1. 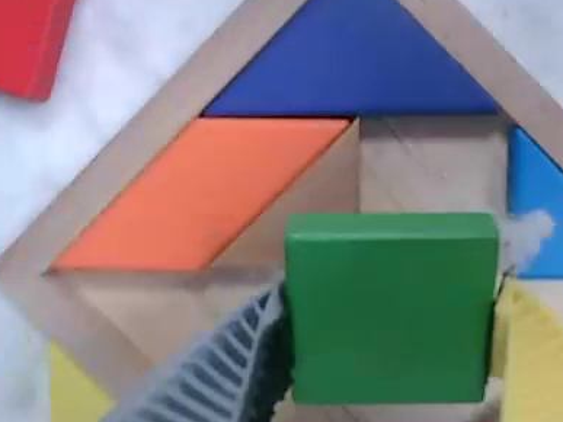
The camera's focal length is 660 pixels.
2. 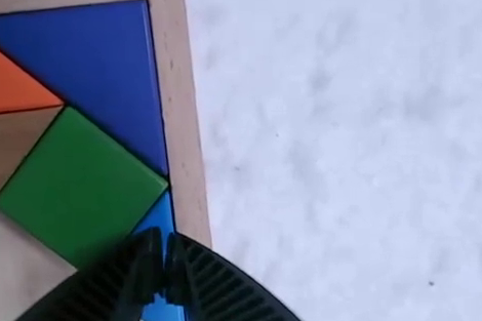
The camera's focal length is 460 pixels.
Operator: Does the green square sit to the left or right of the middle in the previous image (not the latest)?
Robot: right
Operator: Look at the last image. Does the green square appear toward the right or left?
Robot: left
